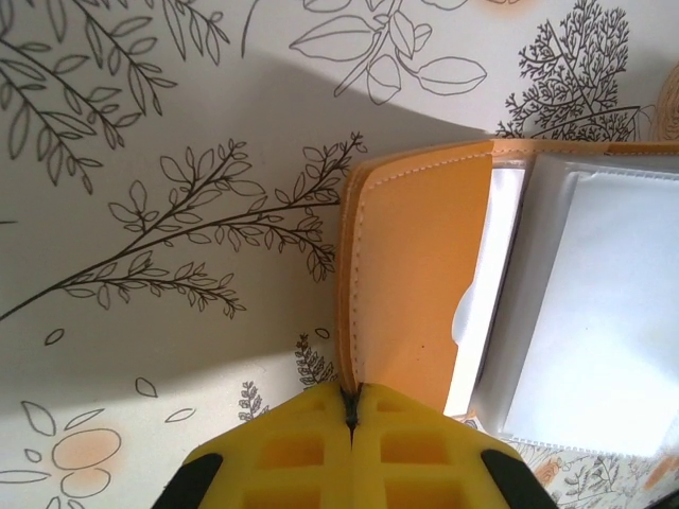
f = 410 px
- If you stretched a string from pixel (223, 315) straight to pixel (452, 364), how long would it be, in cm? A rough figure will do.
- 7 centimeters
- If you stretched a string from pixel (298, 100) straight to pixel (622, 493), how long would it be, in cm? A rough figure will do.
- 40 centimeters
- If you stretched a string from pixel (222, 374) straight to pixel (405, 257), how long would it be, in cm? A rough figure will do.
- 5 centimeters
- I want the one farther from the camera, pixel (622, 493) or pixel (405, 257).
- pixel (622, 493)
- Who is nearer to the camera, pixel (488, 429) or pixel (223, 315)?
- pixel (223, 315)
